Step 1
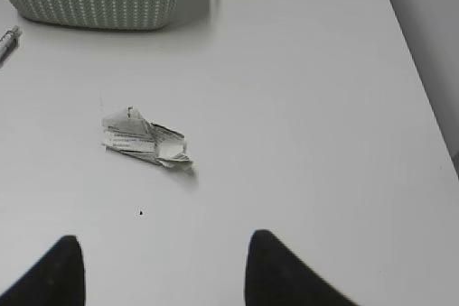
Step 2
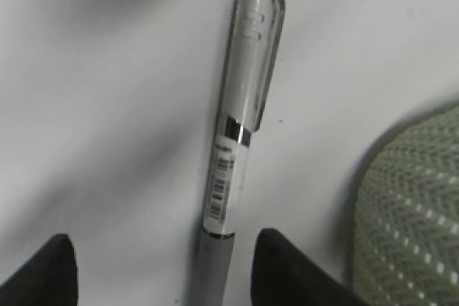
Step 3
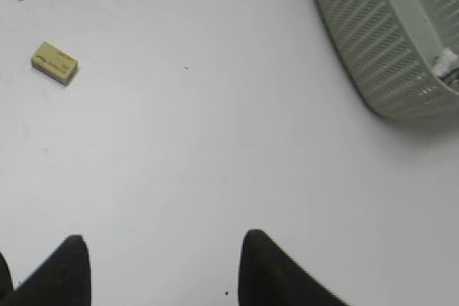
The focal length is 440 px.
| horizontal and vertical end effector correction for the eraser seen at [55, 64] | left: 86mm, up: 5mm |
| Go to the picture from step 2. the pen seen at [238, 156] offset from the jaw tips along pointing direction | 31mm |
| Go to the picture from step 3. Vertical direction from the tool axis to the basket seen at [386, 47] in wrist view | up |
